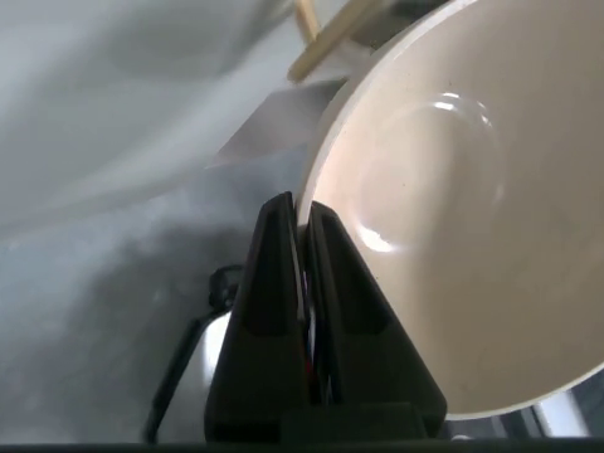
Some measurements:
1. I want to know how far the spot at x=200, y=247 is from the camera.
Around 75.3 cm.
2. I need to know: is the spot at x=77, y=324 over 90 cm from the camera? Write 1 for yes and 0 for no.
0
3. is the spot at x=116, y=238 closer than 32 cm to the camera
Write 1 for yes and 0 for no.
0
4. How far back from the lens is the spot at x=6, y=103?
Around 16.0 cm.
5. Which has the larger depth value, the spot at x=195, y=281 or the spot at x=16, y=55?
The spot at x=195, y=281.
